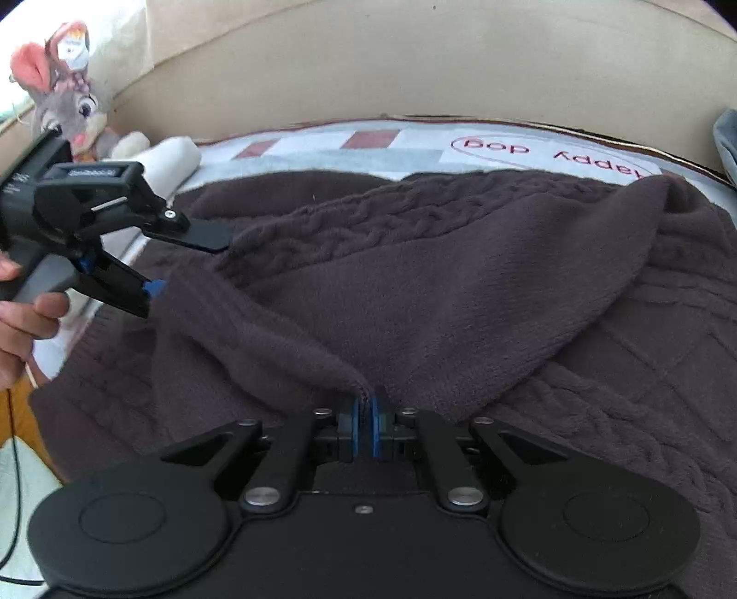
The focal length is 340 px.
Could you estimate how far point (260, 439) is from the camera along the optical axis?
0.086 metres

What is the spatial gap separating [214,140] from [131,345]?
1.829 feet

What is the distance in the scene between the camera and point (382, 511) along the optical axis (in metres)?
0.055

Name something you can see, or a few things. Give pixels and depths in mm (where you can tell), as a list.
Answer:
- white roll (171, 157): 468 mm
- dark brown cable-knit sweater (622, 369)
- checked blanket (323, 157): 427 mm
- plush rabbit (65, 106)

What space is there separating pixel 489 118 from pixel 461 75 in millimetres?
74

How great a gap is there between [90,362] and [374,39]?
0.536m

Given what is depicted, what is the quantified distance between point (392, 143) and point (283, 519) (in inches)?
17.68

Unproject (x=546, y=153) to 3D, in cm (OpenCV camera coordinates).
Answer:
(21.7, -19.8, 33.1)

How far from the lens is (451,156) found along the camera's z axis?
0.359 metres

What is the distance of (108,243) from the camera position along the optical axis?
377 mm

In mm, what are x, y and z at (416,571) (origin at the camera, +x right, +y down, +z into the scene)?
(8, 36, 41)

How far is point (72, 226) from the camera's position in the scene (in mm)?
175

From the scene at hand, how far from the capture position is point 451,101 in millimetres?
409

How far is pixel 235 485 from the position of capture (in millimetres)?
70

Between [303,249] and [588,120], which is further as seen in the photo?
[588,120]

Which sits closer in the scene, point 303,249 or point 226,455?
point 226,455

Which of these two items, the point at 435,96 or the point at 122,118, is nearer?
the point at 435,96

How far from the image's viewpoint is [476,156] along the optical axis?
0.349m
